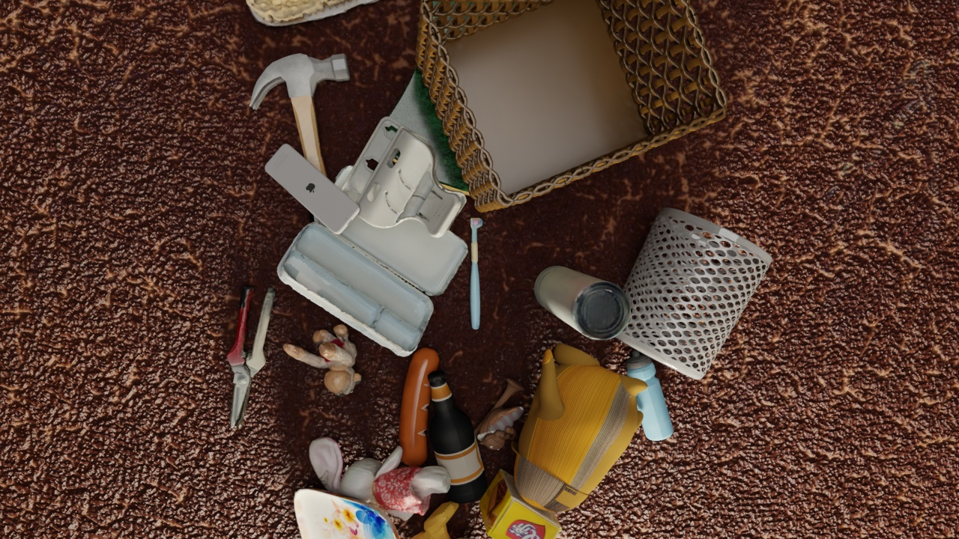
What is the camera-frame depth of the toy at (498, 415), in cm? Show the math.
Edge pixels: (522, 387), (484, 446)
True size parallel to the image plane ≈ 9.7 cm
Size in pixels = sqrt((522 - 484)^2 + (446 - 387)^2) = 70 px
Focal length ≈ 690 px
Depth = focal length * true size / size in pixels = 690 * 9.7 / 70 = 95.6 cm
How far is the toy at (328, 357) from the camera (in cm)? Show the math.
Edge pixels: (316, 330), (344, 395)
True size parallel to the image plane ≈ 9.4 cm
Size in pixels = sqrt((344 - 316)^2 + (395 - 330)^2) = 71 px
Depth = focal length * true size / size in pixels = 690 * 9.4 / 71 = 91.4 cm
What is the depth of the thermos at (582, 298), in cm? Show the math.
Edge pixels: (536, 278), (627, 324)
True size parallel to the image plane ≈ 12.7 cm
Size in pixels = sqrt((627 - 536)^2 + (324 - 278)^2) = 102 px
Depth = focal length * true size / size in pixels = 690 * 12.7 / 102 = 85.9 cm
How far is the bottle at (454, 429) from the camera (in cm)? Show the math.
Edge pixels: (432, 372), (470, 502)
True size parallel to the image plane ≈ 18.4 cm
Size in pixels = sqrt((470 - 432)^2 + (502 - 372)^2) = 135 px
Depth = focal length * true size / size in pixels = 690 * 18.4 / 135 = 94.0 cm
